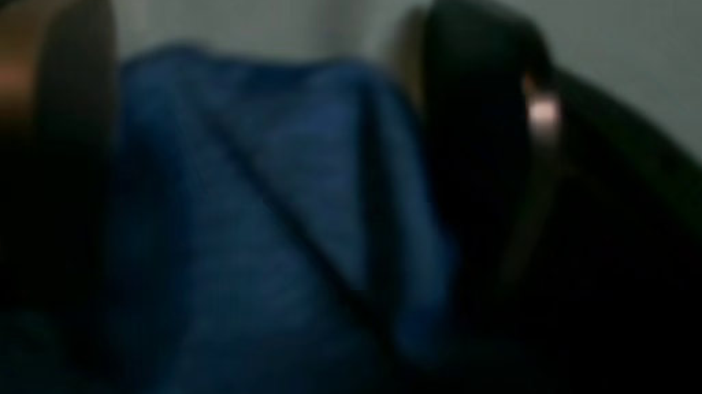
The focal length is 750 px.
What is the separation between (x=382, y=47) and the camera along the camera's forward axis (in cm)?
10.8

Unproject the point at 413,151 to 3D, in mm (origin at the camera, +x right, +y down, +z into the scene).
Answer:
(8, -6, 100)

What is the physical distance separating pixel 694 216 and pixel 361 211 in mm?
43

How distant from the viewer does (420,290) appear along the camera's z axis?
3.95 inches

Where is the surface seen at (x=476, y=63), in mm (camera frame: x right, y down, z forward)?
(14, -16, 88)

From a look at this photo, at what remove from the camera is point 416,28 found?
0.107 m

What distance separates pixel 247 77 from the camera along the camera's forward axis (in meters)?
0.108

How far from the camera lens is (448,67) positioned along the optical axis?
0.095 m

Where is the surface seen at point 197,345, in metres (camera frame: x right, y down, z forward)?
(-0.021, 0.020, 0.106)

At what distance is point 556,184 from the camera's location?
0.081 m

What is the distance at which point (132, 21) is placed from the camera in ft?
0.404

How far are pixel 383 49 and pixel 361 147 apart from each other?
0.016 m

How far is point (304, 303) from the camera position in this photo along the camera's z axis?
0.105 metres

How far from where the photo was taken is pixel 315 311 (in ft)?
0.345
